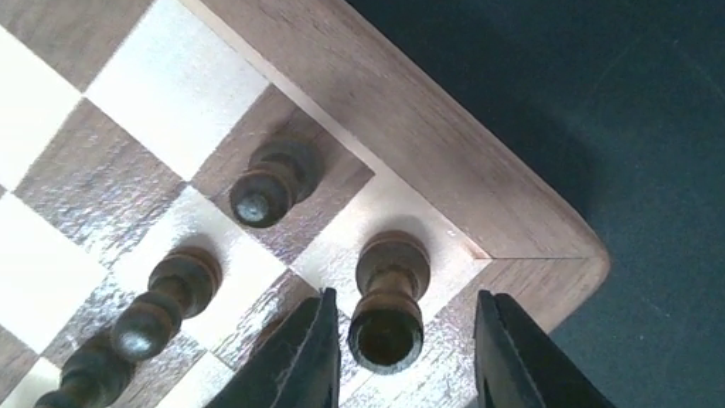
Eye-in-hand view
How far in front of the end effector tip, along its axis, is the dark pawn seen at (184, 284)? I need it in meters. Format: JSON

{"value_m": 0.02}

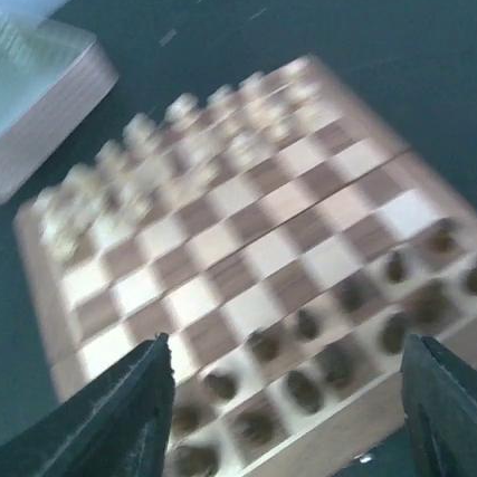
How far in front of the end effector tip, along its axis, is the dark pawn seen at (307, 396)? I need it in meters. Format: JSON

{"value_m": 0.11}

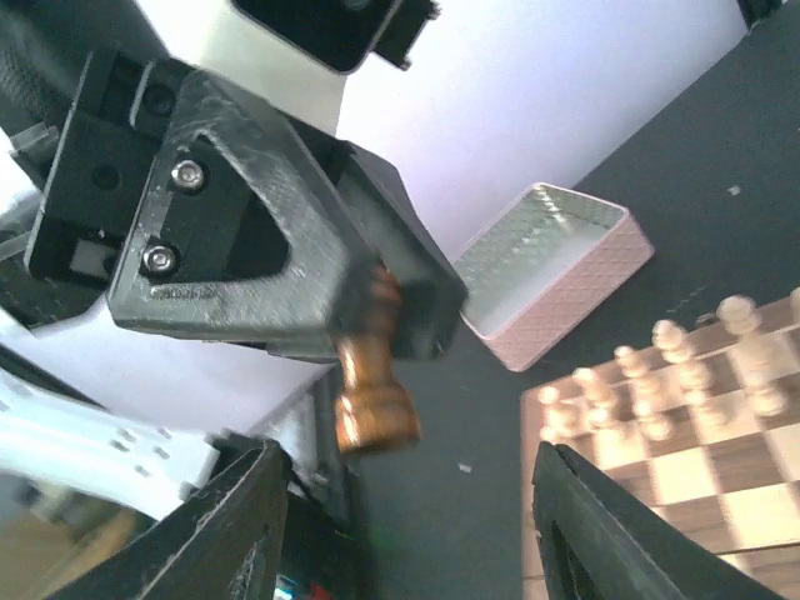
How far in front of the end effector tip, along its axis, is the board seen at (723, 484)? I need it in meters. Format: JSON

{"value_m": 0.12}

